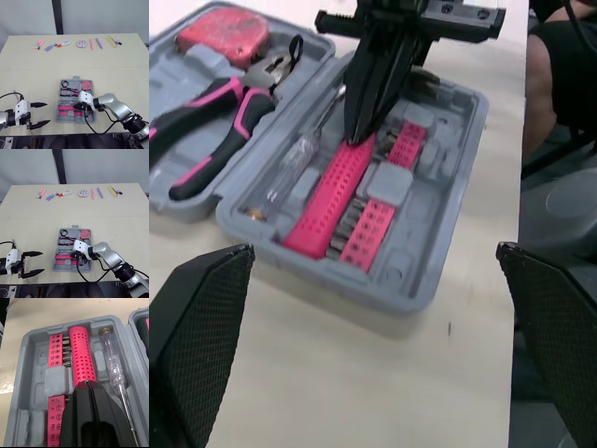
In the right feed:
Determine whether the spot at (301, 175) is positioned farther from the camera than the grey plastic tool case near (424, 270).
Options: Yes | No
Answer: Yes
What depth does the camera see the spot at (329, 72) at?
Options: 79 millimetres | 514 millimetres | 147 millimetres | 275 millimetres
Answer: 275 millimetres
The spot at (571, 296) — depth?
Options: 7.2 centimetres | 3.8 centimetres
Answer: 7.2 centimetres
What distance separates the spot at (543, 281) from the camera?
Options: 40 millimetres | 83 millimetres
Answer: 83 millimetres
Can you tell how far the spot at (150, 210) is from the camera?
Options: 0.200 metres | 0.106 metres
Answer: 0.200 metres
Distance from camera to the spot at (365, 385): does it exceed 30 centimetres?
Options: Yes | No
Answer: No
